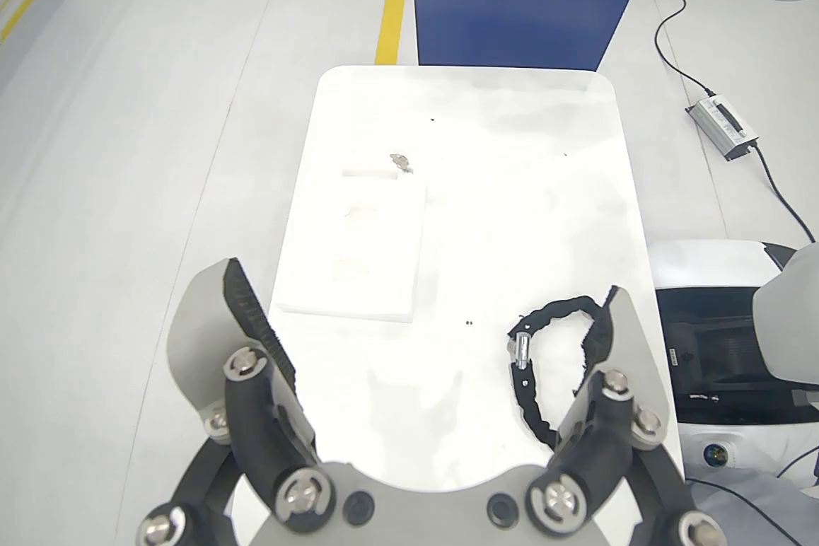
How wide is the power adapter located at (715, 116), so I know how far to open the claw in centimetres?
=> about 15.2 cm
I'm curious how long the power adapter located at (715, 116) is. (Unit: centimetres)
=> about 28.4 cm
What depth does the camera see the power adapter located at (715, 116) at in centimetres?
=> about 132.9 cm
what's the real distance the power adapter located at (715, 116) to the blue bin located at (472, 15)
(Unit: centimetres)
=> about 128.2 cm
